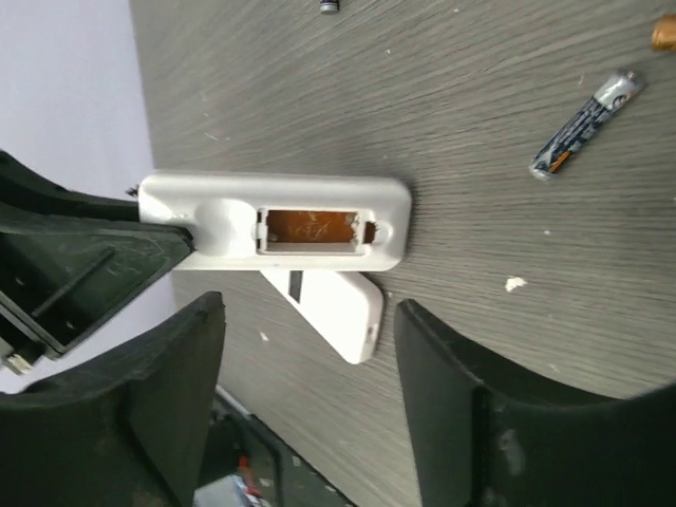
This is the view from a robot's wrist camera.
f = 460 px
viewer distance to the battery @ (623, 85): 5.5 inches
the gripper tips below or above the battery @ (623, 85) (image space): Below
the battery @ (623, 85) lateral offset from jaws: Right by 3.9 inches
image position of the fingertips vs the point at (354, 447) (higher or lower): Higher
